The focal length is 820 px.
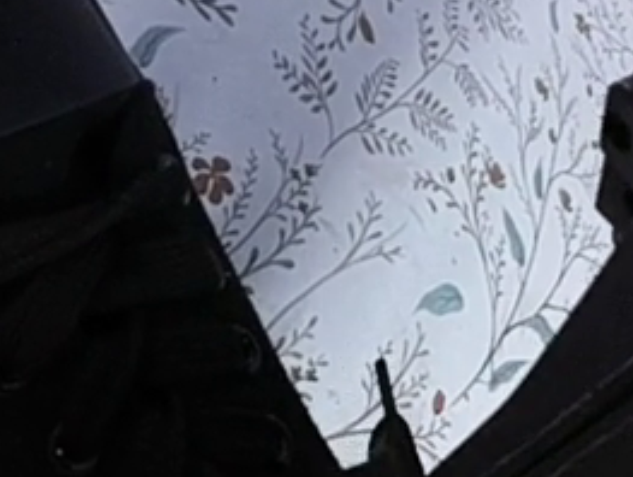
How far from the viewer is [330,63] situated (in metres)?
0.263

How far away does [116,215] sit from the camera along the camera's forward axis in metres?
0.126

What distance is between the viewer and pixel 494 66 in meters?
0.346

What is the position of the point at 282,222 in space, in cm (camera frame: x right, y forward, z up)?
(-0.9, 22.7, 0.4)

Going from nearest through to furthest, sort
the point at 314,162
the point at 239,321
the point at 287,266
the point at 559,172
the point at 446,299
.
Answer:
the point at 239,321 → the point at 287,266 → the point at 314,162 → the point at 446,299 → the point at 559,172

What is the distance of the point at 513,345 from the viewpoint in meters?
0.290

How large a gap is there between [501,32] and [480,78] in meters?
0.044

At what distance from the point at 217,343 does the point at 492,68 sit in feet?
0.811

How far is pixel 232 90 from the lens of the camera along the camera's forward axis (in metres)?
0.227

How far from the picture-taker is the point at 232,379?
0.133 metres

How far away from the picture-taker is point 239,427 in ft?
0.425

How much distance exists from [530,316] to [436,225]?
0.059m

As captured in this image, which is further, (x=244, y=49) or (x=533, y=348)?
(x=533, y=348)

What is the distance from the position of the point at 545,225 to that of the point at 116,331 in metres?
0.246

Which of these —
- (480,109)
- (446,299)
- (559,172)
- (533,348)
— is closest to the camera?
(446,299)

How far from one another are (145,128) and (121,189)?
0.61 inches

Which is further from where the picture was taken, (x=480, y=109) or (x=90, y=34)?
(x=480, y=109)

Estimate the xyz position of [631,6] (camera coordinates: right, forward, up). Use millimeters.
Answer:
(222, 533, 162)

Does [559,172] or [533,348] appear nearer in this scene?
[533,348]

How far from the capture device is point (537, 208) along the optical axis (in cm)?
33.3

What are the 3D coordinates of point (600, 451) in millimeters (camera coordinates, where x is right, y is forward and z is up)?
(39, 107, -30)

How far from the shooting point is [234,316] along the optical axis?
0.142m

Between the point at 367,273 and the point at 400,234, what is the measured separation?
0.95 inches
